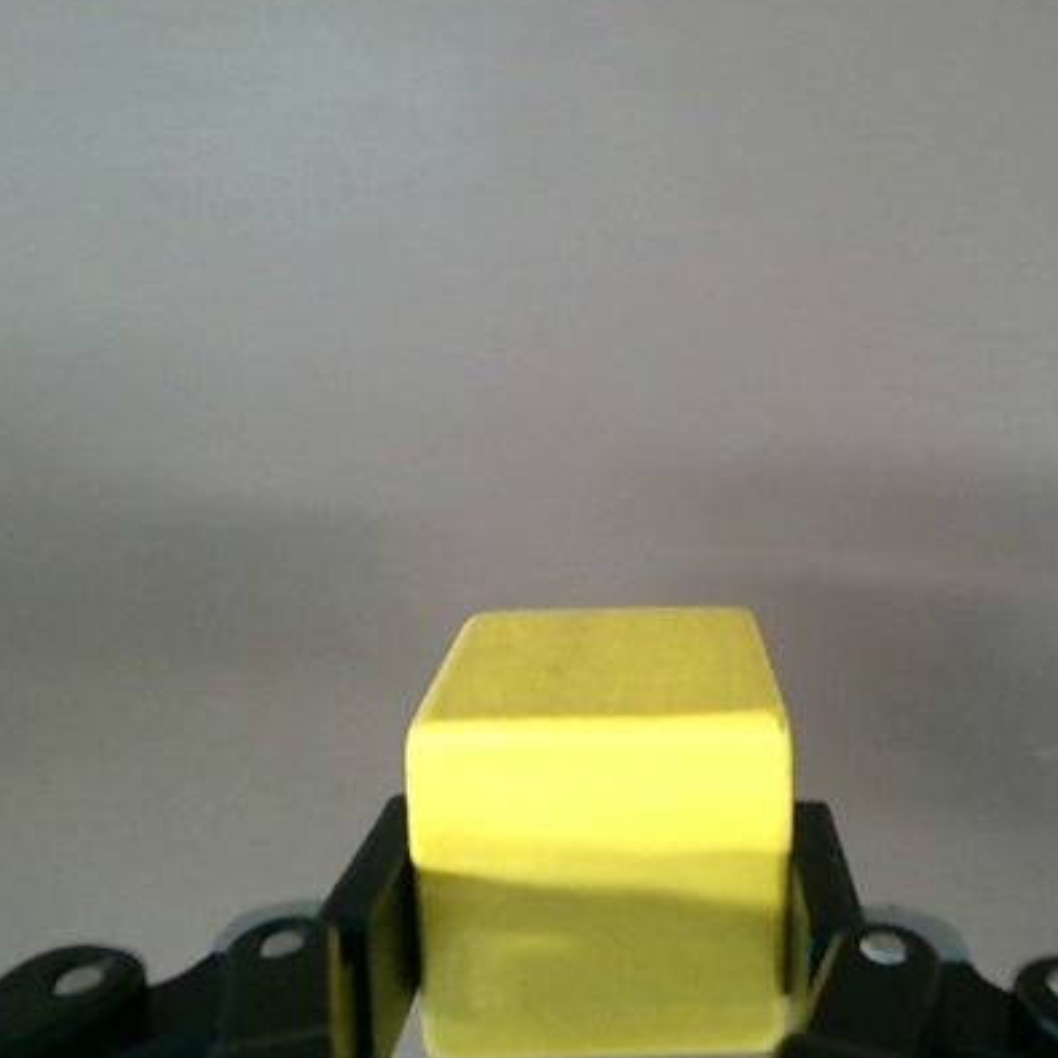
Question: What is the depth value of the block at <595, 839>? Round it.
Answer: It's about 13 centimetres away.

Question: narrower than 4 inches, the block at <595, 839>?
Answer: yep

